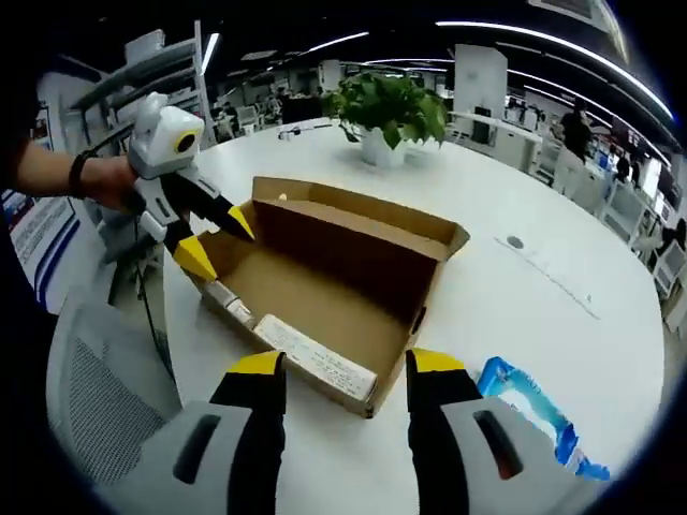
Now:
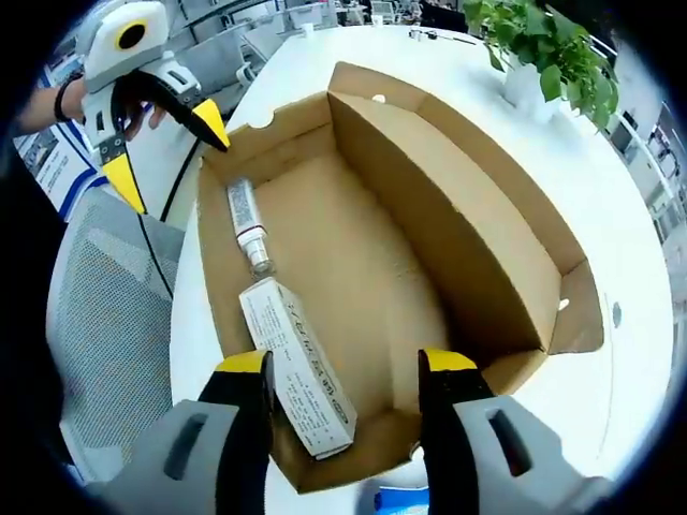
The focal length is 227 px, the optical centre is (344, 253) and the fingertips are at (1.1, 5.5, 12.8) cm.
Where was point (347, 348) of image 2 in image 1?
[338, 343]
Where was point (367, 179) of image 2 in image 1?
[296, 254]
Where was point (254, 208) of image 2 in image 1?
[228, 289]
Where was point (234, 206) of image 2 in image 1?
[214, 291]
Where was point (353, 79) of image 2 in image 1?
[265, 187]
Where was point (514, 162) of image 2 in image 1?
[392, 203]
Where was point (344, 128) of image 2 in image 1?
[270, 224]
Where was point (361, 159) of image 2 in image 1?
[288, 241]
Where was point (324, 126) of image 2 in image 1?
[254, 227]
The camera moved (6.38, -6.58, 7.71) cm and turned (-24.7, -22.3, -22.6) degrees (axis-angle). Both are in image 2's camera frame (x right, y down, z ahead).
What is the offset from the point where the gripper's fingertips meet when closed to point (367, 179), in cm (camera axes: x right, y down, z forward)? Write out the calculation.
Match in image 1: (296, 254)
Lens distortion: small
With the camera's turn undone = (296, 254) rotated by (24.7, 22.3, 22.6) degrees = (409, 149)
Shift in x = 409 − 367 = 42 px
Pixels from centre = 409 − 344 = 65 px
Depth = (focal length × move right − pixels from centre × move ahead) ÷ shift = (227 × 6.38 − 65 × 7.71) ÷ 42 = (1448.26 − 501.15) ÷ 42 = 947.11 ÷ 42 = 22.6 cm
Right of the camera ≈ 2.4 cm
Down from the camera ≈ -7.7 cm
Offset = (right, down, depth) − fingertips = (2.4, -7.7, 22.6) − (1.1, 5.5, 12.8) = (1.3, -13.2, 9.8) cm
Between the fingers? no
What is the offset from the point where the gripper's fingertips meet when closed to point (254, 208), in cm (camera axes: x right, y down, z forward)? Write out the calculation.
Match in image 1: (228, 289)
Lens distortion: too large to triangulate
Estimated depth ≈ 21.7 cm
Right of the camera ≈ -9.2 cm
Down from the camera ≈ -4.6 cm
Offset = (right, down, depth) − fingertips = (-9.2, -4.6, 21.7) − (1.1, 5.5, 12.8) = (-10.3, -10.1, 8.9) cm
Between the fingers? no
